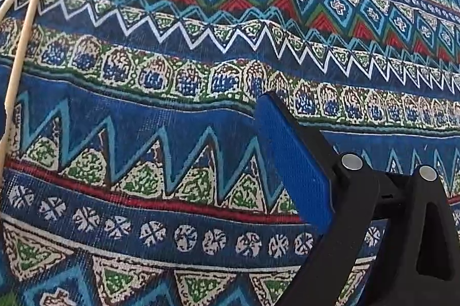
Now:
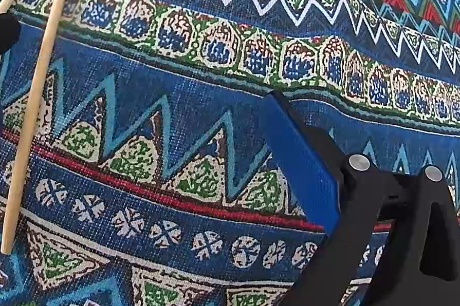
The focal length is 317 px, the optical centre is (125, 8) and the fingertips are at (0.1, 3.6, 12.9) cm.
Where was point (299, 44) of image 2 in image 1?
[225, 65]
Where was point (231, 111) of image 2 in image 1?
[165, 125]
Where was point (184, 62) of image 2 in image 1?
[125, 90]
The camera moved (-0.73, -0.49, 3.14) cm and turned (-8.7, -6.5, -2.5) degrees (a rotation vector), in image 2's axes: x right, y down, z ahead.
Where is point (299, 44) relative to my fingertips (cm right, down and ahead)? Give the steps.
Same point in image 1: (225, 65)
Lens distortion: too large to triangulate
Depth ≈ 12.5 cm
Right of the camera ≈ 7.7 cm
Down from the camera ≈ 1.6 cm
From the fingertips = (right, down, depth) − fingertips = (7.7, 1.6, 12.5) − (0.1, 3.6, 12.9) = (7.6, -2.0, -0.4) cm
Between the fingers? no
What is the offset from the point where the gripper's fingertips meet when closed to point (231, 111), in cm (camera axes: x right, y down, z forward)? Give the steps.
Same point in image 1: (165, 125)
Lens distortion: too large to triangulate
Depth ≈ 11.1 cm
Right of the camera ≈ 4.0 cm
Down from the camera ≈ 3.9 cm
From the fingertips = (right, down, depth) − fingertips = (4.0, 3.9, 11.1) − (0.1, 3.6, 12.9) = (3.9, 0.3, -1.8) cm
Between the fingers? maybe
